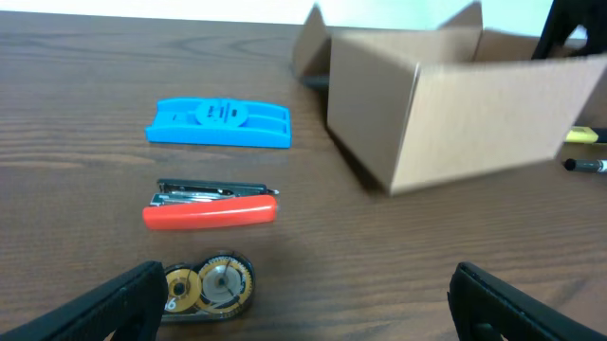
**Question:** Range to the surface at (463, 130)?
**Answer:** 0.237 m

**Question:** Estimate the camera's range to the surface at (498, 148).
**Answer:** 0.265 m

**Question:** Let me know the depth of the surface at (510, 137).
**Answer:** 0.263 m

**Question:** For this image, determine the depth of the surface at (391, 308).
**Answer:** 0.225 m

